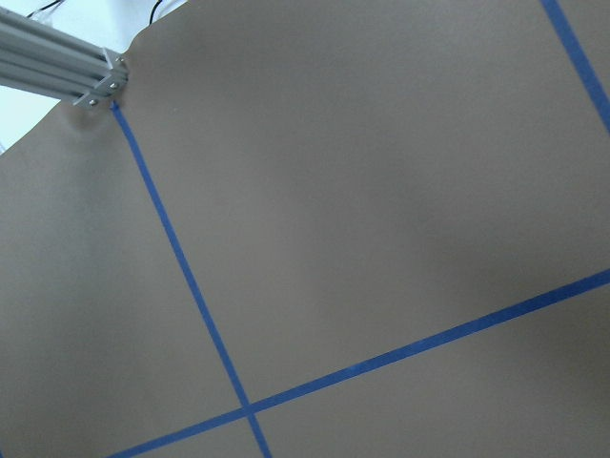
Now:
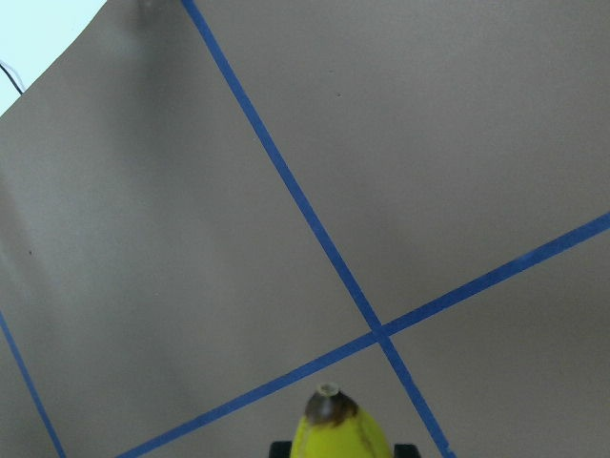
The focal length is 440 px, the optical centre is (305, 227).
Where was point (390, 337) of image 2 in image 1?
[255, 414]
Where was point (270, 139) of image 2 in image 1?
[176, 243]
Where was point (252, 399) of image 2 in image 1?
[152, 447]
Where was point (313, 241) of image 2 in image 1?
[203, 330]
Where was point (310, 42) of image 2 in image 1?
[210, 171]
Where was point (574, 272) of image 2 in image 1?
[386, 385]
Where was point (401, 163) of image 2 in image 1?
[271, 280]
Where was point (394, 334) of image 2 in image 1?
[258, 412]
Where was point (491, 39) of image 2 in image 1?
[340, 195]
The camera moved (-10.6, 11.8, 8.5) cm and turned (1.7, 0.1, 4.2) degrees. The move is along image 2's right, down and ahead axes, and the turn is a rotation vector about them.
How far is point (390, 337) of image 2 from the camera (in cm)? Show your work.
Same point in image 1: (255, 414)
Lens distortion: small
Without the rotation = (255, 414) rotated by (-1.7, -0.1, -4.2) degrees = (268, 433)
Disparity in x = 268 - 390 = -122 px
Pixels from centre = 268 - 305 = -37 px
Depth = (focal length × move right - pixels from centre × move ahead) / disparity = (440 × (-10.6) - (-37) × 8.5) / (-122) = (-4664 - (-314.5)) / (-122) = -4349.5 / (-122) = 35.7 cm
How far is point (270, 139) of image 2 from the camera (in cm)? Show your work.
Same point in image 1: (176, 243)
Lens distortion: small
Without the rotation = (176, 243) rotated by (-1.7, -0.1, -4.2) degrees = (177, 266)
Disparity in y = 266 - 139 = 127 px
Pixels from centre = 266 - 227 = 39 px
Depth = (focal length × move down - pixels from centre × move ahead) / disparity = (440 × 11.8 - 39 × 8.5) / 127 = (5192 - 331.5) / 127 = 4860.5 / 127 = 38.3 cm
